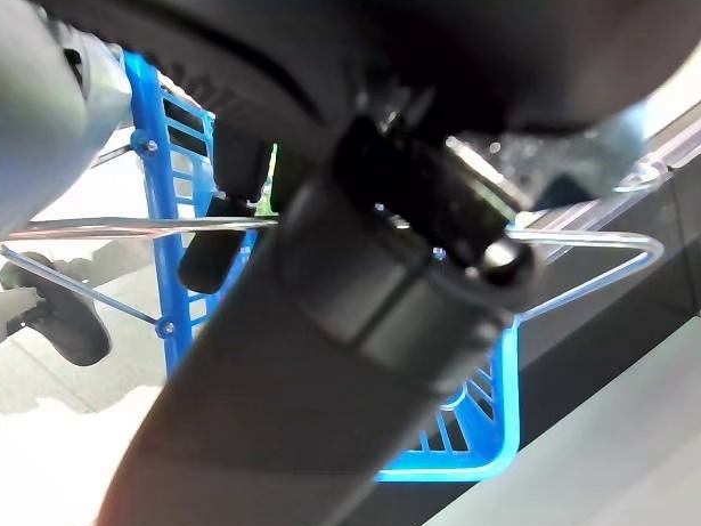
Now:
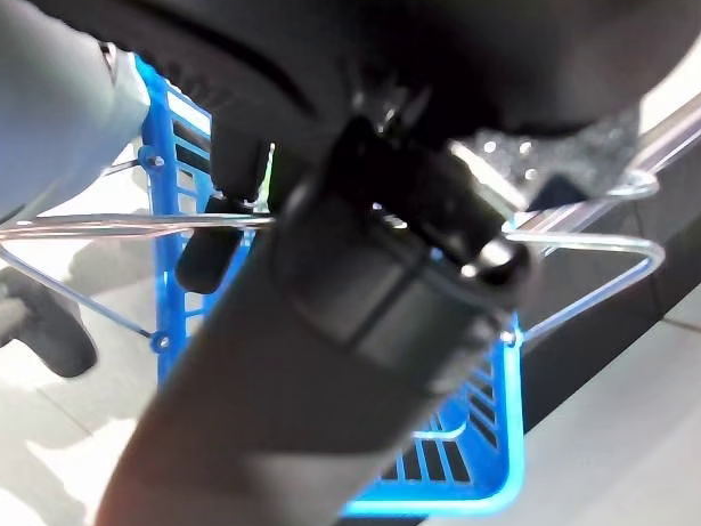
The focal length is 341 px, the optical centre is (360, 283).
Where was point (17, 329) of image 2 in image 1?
[29, 316]
